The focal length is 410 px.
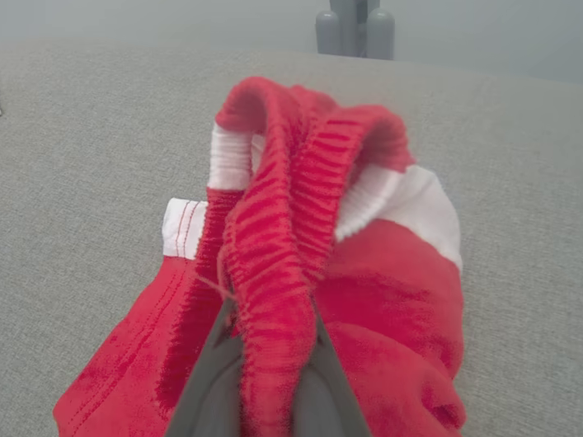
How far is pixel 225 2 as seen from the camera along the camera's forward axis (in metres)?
0.649

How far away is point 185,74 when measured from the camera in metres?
0.375

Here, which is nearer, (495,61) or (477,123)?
(477,123)

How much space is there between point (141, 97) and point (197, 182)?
0.435 feet

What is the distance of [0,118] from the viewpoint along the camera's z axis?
378 millimetres

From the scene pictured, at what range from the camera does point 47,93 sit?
1.284ft

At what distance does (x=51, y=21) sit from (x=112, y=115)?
0.697 meters

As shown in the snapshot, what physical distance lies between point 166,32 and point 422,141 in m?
0.642

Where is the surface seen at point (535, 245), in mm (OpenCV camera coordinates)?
(130, 14, 226)

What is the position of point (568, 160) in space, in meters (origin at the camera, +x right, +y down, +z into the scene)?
(0.169, -0.036, 0.259)

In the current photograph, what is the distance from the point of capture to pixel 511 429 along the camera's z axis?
7.02 inches

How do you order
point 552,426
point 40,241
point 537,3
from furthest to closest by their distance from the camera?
point 537,3, point 40,241, point 552,426

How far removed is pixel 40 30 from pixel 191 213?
0.914 m

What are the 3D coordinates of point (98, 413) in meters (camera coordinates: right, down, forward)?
(-0.086, 0.088, 0.177)

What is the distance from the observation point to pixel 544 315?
0.204 meters

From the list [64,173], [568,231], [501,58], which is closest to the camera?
[568,231]

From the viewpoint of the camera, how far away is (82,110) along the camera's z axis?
1.179ft

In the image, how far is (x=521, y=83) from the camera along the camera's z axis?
311 mm

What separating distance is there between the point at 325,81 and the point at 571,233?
0.669ft

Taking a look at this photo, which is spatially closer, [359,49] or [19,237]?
[19,237]

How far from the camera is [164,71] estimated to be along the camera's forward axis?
385mm

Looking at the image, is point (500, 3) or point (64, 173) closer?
point (64, 173)

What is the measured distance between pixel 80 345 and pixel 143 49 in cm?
31.8
